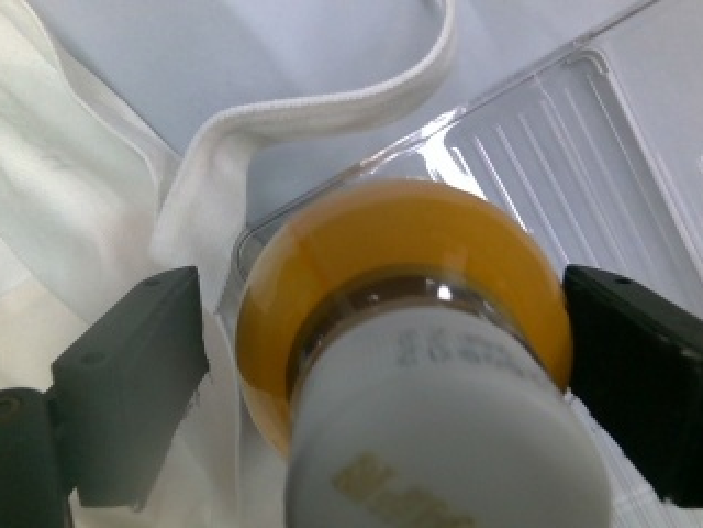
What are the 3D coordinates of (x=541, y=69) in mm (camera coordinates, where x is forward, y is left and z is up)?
(198, -78, 80)

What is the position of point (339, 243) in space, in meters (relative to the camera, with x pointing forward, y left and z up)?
(0.076, 0.002, 0.003)

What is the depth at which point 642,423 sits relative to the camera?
0.247 ft

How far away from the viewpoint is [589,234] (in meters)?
0.208

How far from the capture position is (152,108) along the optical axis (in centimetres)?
20.2

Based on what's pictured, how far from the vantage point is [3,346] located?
0.713 ft

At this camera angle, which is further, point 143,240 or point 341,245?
point 143,240

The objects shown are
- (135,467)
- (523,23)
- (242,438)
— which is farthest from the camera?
(523,23)

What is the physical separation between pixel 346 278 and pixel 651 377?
48mm

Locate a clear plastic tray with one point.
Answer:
[618,155]

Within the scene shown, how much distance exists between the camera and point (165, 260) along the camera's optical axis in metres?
0.129

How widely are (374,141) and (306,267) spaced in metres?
0.137

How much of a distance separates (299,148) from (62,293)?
106 mm

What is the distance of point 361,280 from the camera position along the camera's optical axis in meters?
0.073

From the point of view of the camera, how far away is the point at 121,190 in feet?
0.491

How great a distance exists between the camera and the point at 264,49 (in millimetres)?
199

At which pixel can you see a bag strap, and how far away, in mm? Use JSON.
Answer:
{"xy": [343, 100], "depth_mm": 146}

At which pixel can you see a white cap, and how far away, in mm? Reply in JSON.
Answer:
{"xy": [442, 423], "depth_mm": 48}

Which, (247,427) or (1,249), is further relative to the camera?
(1,249)

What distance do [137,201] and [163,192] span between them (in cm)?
1.9
